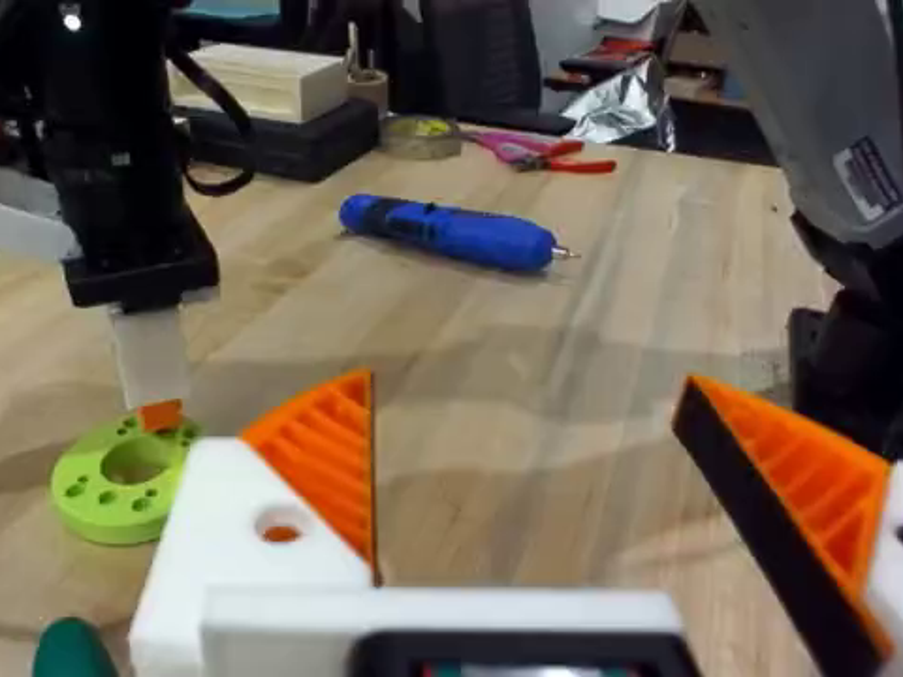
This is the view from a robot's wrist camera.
width of the screwdriver located at [446, 232]? In millimeters, please. No need to be exact. Leave out the unit.
47
Give the true size of the screwdriver located at [446, 232] along its longest axis. In millimeters, please. No need to be exact. Leave out the unit.
216
